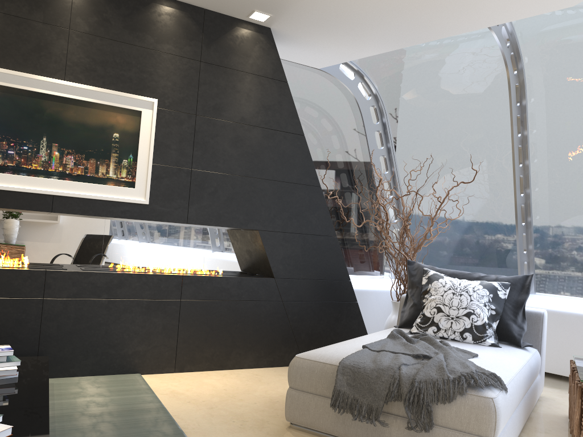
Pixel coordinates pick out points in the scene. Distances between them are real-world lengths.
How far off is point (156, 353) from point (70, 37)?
238 cm

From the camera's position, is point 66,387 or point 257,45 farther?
point 257,45

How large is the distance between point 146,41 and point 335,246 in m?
2.33

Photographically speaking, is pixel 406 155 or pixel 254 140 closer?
pixel 254 140

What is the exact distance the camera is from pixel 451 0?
3.65m

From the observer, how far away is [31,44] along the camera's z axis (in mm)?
3467

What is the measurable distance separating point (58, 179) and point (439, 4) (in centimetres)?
303

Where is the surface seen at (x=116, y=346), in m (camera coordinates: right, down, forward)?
(-1.29, 0.94, 3.71)

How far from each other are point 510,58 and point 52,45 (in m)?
4.00

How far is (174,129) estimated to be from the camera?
12.9 ft

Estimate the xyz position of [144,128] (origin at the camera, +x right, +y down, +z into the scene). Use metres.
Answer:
(-1.11, -0.68, 3.81)

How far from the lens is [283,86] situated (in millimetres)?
4390

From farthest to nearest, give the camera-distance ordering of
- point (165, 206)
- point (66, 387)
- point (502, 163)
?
point (502, 163) → point (165, 206) → point (66, 387)

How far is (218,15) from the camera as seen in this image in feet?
13.5

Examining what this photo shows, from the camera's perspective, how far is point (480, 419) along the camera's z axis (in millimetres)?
2364

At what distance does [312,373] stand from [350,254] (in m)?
3.07

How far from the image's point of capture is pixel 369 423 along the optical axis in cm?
254

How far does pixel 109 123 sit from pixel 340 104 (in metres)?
2.89

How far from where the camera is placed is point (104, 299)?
367cm

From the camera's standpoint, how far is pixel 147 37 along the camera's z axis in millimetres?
3838

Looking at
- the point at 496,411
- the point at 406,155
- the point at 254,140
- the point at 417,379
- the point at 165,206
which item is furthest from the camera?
the point at 406,155

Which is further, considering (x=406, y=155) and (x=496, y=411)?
(x=406, y=155)

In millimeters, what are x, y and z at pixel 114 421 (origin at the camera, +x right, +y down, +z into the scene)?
(-976, 1124, 2788)
